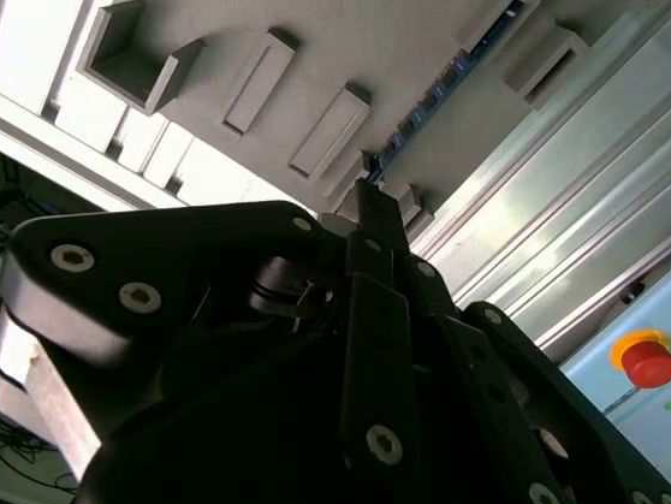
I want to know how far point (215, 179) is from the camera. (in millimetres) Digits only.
291

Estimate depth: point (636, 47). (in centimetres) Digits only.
24.2

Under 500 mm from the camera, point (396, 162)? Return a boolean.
True

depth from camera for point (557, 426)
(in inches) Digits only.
3.8

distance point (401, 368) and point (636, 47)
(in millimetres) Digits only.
250

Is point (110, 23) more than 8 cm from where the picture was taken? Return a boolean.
True

